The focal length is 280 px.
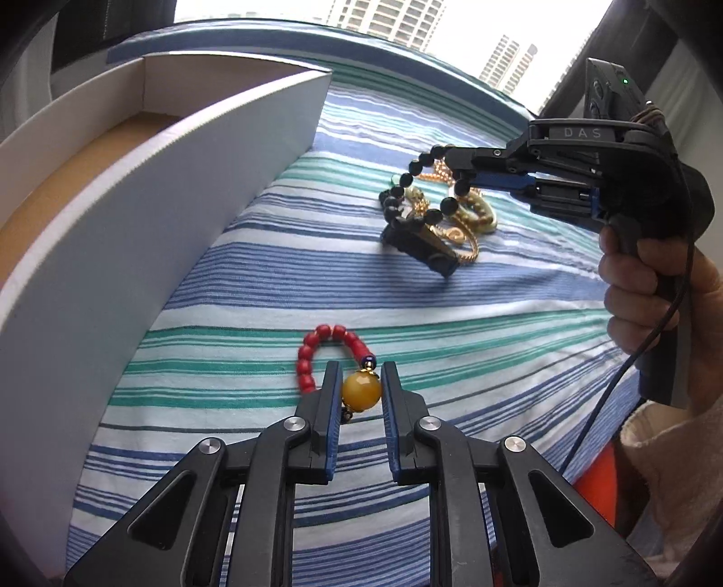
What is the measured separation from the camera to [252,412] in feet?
0.46

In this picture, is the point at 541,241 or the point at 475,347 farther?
the point at 541,241

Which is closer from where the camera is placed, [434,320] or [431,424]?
[431,424]

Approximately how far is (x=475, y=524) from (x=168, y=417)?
0.15 metres

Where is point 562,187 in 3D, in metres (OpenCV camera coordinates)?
(0.151, -0.083, 0.155)

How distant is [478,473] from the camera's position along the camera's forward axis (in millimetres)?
61

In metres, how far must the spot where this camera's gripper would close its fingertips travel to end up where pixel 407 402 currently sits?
0.04

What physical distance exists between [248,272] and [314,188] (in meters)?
0.12

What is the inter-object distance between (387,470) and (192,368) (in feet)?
0.43

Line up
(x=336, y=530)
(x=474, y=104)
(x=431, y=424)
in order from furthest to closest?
1. (x=474, y=104)
2. (x=336, y=530)
3. (x=431, y=424)

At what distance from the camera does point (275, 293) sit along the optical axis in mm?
184

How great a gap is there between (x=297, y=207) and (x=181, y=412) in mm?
185

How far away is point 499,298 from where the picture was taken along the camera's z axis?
25.6 centimetres

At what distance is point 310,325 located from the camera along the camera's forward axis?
0.596 feet

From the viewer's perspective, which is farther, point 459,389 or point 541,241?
point 541,241

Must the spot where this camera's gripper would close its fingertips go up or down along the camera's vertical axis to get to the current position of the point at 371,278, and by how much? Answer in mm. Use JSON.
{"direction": "up", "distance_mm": 51}

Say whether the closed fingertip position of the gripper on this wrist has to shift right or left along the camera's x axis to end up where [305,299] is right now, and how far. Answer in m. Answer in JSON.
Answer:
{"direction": "left", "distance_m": 0.037}

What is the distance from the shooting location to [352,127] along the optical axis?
0.36 meters

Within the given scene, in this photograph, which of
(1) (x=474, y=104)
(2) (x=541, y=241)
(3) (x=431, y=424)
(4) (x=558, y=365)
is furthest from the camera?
(1) (x=474, y=104)

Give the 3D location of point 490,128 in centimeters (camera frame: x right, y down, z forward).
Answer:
(37.3, -48.4, 62.3)

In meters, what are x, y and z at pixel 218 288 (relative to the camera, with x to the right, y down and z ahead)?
(-0.093, -0.007, 0.168)

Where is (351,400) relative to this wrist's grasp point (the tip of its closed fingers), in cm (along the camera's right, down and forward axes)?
(-0.3, 0.7, -2.2)

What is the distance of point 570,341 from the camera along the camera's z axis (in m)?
0.27

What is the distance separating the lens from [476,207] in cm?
33.3

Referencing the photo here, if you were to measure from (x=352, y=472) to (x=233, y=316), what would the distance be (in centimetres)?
12.0

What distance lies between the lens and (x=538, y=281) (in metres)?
0.30

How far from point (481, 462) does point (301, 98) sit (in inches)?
10.62
